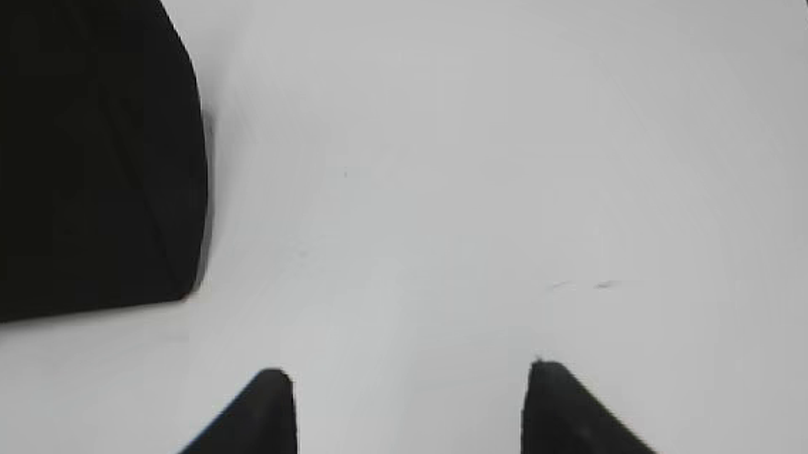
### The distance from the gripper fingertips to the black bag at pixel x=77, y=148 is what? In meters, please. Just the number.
0.227

